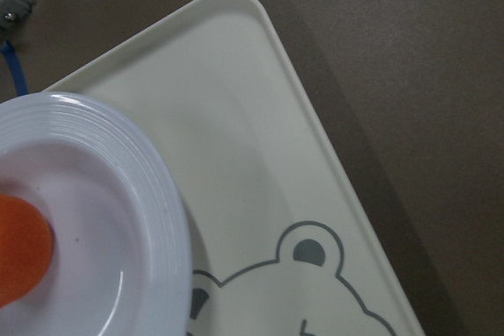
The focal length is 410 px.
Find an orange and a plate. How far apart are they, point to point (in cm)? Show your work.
Orange: pixel (12, 237), depth ≈ 23.4 cm
Plate: pixel (100, 273), depth ≈ 25.0 cm
Difference in the image plane ≈ 5.2 cm
Depth difference = 25.0 - 23.4 = 1.6 cm
Straight-line distance = √(difference in the image plane² + depth difference²) = √(5.2² + 1.6²) = 5.4 cm
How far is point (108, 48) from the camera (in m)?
0.292
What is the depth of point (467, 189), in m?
0.200
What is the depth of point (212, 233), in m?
0.236
